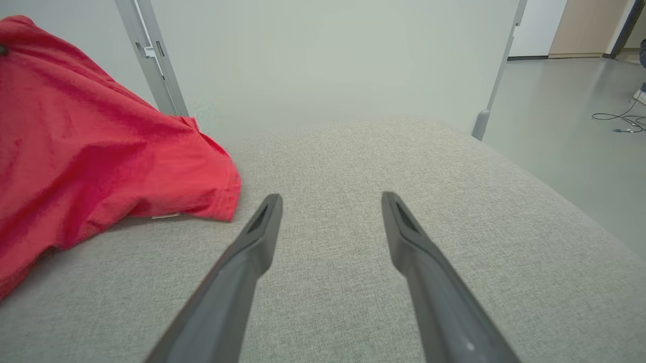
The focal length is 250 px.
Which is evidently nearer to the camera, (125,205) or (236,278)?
(236,278)

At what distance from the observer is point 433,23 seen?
673mm

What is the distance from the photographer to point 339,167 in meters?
0.33

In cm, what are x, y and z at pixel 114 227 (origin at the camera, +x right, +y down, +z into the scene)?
(-21.1, 4.6, 24.8)

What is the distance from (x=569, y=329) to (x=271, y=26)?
74.0cm

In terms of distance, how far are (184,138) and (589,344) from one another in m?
0.42

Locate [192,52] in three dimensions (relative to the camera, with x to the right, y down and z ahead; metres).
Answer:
(-0.332, -0.331, 0.625)

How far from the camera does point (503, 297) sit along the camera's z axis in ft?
0.62

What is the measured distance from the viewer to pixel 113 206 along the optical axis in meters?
0.24

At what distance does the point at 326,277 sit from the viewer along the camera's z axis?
0.20 meters

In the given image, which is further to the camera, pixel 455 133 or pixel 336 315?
pixel 455 133

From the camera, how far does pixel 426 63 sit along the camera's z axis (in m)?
0.73

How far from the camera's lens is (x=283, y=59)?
66.7cm

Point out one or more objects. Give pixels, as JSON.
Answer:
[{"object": "cable", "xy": [624, 116]}]

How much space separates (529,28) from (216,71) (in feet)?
11.67

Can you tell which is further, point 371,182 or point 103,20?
point 103,20

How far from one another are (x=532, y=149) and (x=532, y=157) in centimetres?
10.2

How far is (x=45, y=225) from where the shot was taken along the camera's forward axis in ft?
0.70
